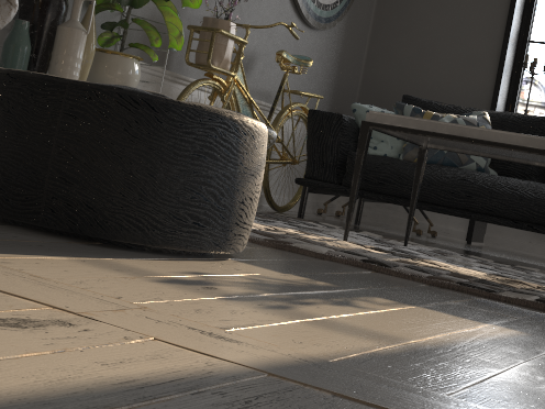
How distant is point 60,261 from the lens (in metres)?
1.71

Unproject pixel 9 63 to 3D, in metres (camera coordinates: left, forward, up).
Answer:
(0.94, 3.42, 0.50)

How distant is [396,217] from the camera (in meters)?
6.55

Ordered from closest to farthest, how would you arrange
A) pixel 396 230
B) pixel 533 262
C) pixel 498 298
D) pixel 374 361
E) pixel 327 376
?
1. pixel 327 376
2. pixel 374 361
3. pixel 498 298
4. pixel 533 262
5. pixel 396 230

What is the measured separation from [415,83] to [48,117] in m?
4.79

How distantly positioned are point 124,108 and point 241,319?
728 millimetres

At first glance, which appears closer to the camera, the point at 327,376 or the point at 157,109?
the point at 327,376

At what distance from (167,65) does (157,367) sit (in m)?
3.69

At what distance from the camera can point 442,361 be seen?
1445mm

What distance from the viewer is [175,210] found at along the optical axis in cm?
209

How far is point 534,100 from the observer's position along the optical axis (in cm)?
3683

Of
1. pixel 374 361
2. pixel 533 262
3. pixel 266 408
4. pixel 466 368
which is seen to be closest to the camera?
pixel 266 408

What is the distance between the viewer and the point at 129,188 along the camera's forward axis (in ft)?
6.68

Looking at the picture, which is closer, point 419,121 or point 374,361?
point 374,361

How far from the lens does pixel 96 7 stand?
3.90 meters

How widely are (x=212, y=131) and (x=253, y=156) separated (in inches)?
6.4

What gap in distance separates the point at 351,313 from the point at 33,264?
1.86ft

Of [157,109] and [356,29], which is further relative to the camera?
[356,29]

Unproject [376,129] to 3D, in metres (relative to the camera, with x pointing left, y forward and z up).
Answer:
(-0.39, 3.63, 0.28)

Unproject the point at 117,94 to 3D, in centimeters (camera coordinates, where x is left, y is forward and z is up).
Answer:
(33, 203, 23)

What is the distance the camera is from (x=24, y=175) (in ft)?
6.71

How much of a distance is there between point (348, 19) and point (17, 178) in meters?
4.60

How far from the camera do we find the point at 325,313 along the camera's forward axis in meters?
1.70
